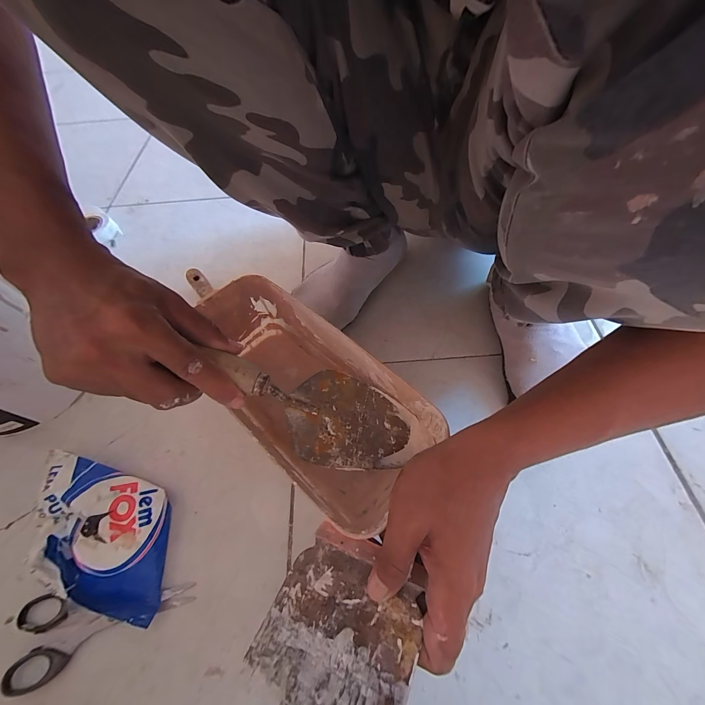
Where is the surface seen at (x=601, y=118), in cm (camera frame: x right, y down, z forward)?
(6.2, -5.8, 7.7)

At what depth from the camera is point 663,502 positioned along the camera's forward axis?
307mm

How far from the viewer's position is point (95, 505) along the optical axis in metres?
0.297

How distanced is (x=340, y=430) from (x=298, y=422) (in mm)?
38

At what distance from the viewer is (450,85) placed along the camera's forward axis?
0.223 m

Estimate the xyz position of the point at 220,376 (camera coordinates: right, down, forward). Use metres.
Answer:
(-0.094, 0.017, 0.219)

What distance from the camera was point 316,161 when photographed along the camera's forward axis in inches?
9.26

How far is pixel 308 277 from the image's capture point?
46.0 centimetres

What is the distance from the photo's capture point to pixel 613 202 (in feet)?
0.307

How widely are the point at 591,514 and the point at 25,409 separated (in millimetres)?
633

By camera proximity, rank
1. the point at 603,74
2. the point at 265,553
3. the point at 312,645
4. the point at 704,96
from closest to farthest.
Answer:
1. the point at 704,96
2. the point at 603,74
3. the point at 312,645
4. the point at 265,553

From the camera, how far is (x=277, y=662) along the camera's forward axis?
19.7cm

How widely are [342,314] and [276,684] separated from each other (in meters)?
0.348

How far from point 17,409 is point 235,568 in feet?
1.038

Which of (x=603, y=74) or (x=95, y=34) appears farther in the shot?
(x=95, y=34)

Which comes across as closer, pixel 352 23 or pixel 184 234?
pixel 352 23

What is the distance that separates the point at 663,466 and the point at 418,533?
0.316 meters

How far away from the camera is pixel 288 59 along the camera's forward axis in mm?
173

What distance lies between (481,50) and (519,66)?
0.481 ft

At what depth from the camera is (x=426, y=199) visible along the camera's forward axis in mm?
324

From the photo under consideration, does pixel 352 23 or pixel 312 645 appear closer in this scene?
pixel 352 23

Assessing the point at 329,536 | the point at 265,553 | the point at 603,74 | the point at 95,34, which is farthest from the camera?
the point at 265,553

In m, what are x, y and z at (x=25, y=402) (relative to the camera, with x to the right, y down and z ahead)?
(-0.381, 0.058, 0.359)
